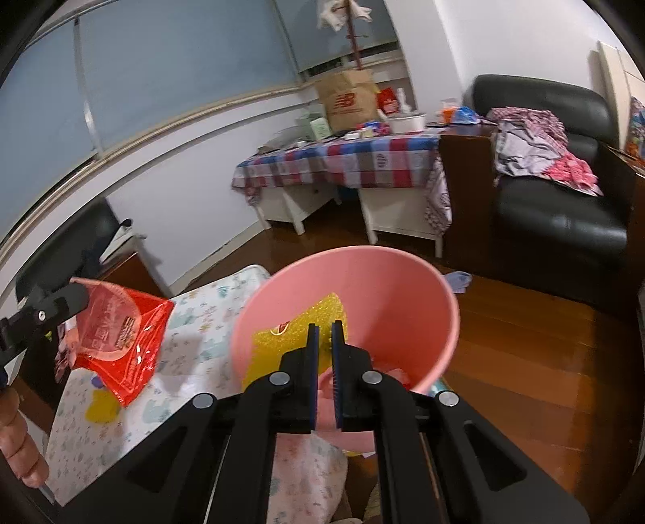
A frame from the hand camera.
Along the viewing direction, how far away is the point at x=184, y=397? Roughly is fine.
Answer: approximately 232 millimeters
What distance is the point at x=240, y=450 from the camera at? Roughly is fine.
Answer: approximately 47 millimeters
Give me the range from the camera to the point at x=258, y=90. Roughly is fine.
Answer: approximately 1429 millimeters
What's the depth of the point at x=435, y=162 in this frame? Roughly is fine.
Answer: approximately 717 millimeters
How much distance separates the camera from the point at x=343, y=241? Roughly is fine.
Answer: approximately 1363 millimeters
Verify: the point at x=485, y=339 has smaller depth from the camera than the point at x=394, y=355.
Answer: no
If I drew a straight line from the point at x=485, y=339 to the point at x=435, y=162, how long would it be? Roughly is fine.
Answer: approximately 598 millimeters
How far are the point at x=343, y=241 and the point at x=394, y=355 from each other? Roughly is fine.
Answer: approximately 1035 millimeters
